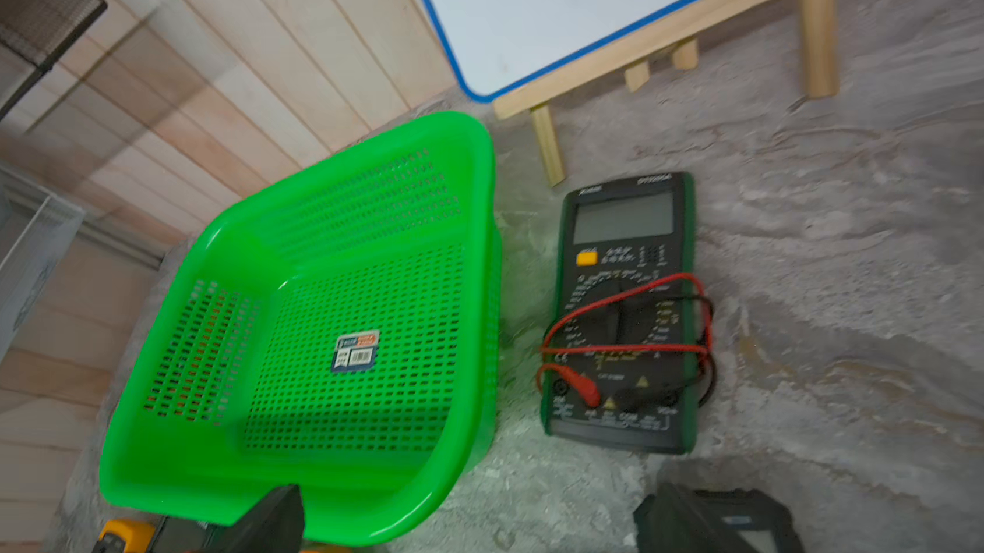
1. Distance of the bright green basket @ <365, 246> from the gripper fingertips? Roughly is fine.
approximately 14 inches
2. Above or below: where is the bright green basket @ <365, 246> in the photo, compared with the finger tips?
above
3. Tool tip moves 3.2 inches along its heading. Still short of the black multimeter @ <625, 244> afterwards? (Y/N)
Y
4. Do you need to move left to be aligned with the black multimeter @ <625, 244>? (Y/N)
N
